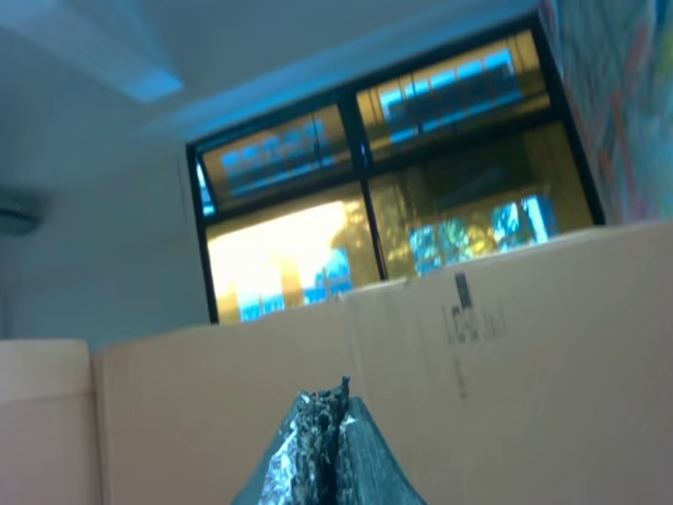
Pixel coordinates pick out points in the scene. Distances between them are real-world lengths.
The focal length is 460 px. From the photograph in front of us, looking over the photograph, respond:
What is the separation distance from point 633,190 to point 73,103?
3632 millimetres

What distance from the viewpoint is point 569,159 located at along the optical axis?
2637 mm

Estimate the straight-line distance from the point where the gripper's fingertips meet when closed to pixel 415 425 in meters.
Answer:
0.851

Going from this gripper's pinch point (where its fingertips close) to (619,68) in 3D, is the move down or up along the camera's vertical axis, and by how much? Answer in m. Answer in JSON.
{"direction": "up", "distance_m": 0.686}

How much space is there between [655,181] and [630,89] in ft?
1.079

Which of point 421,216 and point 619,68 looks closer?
point 619,68

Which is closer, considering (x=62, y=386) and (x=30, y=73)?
(x=62, y=386)

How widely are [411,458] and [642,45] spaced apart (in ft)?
4.525

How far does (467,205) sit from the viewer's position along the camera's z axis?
9.566 feet

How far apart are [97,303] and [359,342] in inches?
132.67

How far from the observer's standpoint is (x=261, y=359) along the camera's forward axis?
1.026 m

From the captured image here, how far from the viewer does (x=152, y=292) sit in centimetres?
351.9

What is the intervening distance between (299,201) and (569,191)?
70.38 inches

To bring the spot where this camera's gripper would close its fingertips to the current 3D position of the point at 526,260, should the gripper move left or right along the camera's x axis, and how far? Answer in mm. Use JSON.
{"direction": "right", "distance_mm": 352}

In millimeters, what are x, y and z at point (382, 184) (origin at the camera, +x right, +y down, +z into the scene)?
(315, -468, 3138)

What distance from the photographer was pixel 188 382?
43.19 inches

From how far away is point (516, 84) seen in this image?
110.02 inches

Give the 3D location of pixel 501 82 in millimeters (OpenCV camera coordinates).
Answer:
(1035, -1069, 2835)

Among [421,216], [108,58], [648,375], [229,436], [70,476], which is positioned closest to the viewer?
[648,375]

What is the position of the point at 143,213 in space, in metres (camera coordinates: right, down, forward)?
(-1.535, -0.307, 3.621)

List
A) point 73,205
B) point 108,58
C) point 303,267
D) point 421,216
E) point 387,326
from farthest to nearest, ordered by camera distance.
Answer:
point 73,205 → point 303,267 → point 421,216 → point 108,58 → point 387,326

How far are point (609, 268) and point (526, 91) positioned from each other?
7.649ft

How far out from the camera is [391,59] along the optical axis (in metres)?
2.978

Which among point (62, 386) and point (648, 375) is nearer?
point (648, 375)

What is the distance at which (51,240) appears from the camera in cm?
389.0

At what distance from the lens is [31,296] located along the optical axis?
3.899 meters

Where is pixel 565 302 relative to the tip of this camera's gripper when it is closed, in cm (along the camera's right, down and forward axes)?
(40.9, 5.5, 71.3)
